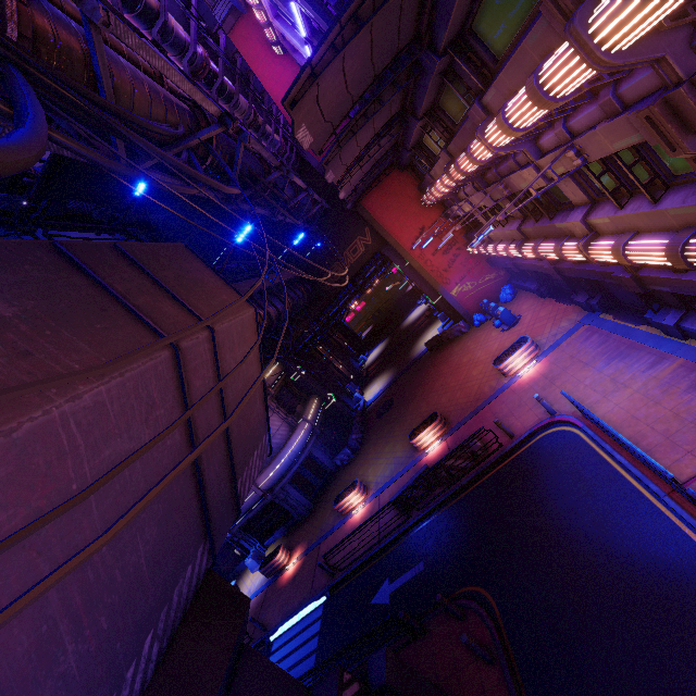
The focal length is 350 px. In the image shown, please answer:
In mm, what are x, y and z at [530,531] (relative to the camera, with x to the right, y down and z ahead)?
(5791, 5825, 11062)

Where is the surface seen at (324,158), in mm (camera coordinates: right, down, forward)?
(-774, -6280, 11516)

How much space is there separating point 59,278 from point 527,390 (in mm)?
16725

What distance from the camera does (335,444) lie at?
98.2 ft

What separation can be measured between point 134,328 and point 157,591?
431 centimetres

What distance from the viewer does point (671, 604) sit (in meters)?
7.36

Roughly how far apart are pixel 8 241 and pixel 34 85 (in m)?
2.50

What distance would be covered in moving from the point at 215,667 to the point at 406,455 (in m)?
15.3

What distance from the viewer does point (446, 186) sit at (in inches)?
654

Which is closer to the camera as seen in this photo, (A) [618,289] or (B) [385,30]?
(B) [385,30]

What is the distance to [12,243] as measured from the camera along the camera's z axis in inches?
208

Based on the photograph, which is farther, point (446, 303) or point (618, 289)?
point (446, 303)

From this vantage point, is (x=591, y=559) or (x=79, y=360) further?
(x=591, y=559)

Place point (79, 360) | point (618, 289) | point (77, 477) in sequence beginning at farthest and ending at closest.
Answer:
point (618, 289), point (79, 360), point (77, 477)

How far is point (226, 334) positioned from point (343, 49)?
20.7 ft

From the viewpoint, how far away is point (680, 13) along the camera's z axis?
15.4 ft

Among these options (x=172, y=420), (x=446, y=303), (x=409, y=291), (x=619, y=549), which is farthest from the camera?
(x=409, y=291)

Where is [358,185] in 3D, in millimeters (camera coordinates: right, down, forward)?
(617, -9716, 20797)

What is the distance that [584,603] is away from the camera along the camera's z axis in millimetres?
8570

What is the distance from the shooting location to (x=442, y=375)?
2450cm

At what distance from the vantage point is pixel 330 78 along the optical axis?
766cm

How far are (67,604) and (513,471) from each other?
13.5 meters

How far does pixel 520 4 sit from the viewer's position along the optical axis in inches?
291
